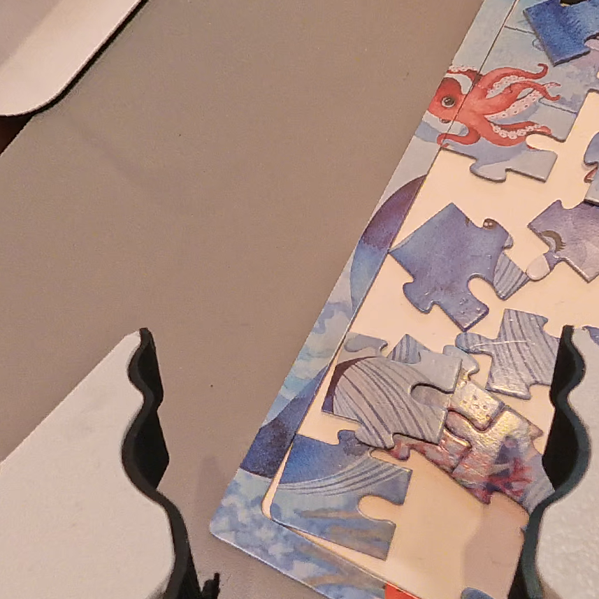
Please tell me whether the surface at x=96, y=266 or the surface at x=56, y=423 is farther from the camera.
That would be the surface at x=96, y=266.

Which would the camera see as farther away: the surface at x=598, y=42 or the surface at x=261, y=411?
Probably the surface at x=598, y=42.

How far does the surface at x=567, y=145 lie from the point of view of this shot?
Its depth is about 23.9 cm.

Estimate depth: the surface at x=499, y=251.
22.5 cm from the camera.

